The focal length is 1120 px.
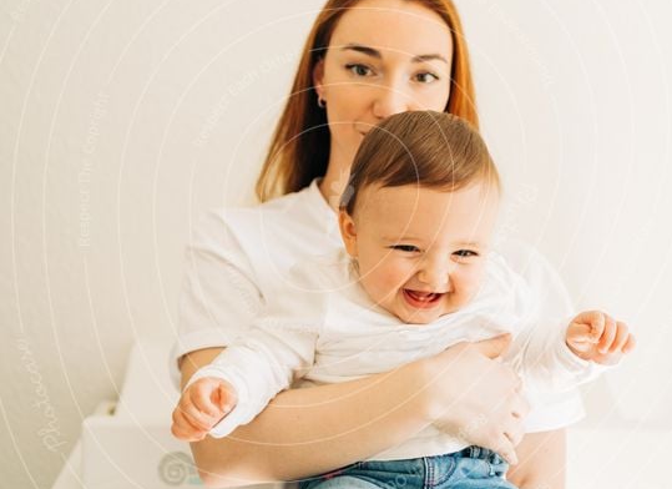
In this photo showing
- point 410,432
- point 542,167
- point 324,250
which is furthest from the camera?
point 542,167

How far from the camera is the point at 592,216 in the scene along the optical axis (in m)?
1.12

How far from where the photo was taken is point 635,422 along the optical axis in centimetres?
121

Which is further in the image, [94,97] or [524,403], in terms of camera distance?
[94,97]

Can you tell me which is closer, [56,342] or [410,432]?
[410,432]

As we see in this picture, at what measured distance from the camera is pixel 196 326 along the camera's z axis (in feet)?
2.88

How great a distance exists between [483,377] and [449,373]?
0.11 feet

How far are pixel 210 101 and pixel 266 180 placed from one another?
123 mm

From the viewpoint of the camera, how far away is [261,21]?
1044 millimetres

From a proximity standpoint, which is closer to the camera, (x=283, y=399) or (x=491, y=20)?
(x=283, y=399)

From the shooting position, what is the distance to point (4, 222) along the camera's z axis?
1.04 m

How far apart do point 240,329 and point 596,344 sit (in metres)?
0.27

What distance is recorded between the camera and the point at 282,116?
99 centimetres

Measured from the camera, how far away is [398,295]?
0.80m

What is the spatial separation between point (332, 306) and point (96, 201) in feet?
1.22

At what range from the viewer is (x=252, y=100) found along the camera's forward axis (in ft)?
3.50

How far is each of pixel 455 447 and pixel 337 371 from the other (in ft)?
0.33

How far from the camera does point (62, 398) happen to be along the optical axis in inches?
44.1

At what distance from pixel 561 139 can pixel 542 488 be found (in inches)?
14.9

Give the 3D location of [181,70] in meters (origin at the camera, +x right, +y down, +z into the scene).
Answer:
(-0.15, -0.16, 1.06)

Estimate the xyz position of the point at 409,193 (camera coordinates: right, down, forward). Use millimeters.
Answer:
(50, -34, 763)

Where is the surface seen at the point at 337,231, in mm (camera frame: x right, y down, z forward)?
(1, -11, 929)

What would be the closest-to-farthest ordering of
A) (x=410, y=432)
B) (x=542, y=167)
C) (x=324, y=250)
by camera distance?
(x=410, y=432) → (x=324, y=250) → (x=542, y=167)
